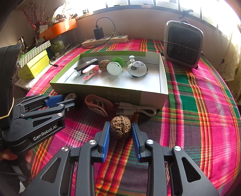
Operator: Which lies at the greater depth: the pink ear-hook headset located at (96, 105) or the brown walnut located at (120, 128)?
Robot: The pink ear-hook headset
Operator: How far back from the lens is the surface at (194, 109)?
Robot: 12.7 cm
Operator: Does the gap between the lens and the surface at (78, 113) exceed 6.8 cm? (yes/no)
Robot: Yes
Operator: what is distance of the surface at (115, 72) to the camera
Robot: 19.6 cm
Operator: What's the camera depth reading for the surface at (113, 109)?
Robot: 14.8 cm
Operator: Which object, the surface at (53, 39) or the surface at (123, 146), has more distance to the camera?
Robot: The surface at (53, 39)
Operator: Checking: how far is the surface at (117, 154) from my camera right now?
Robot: 10.4 cm
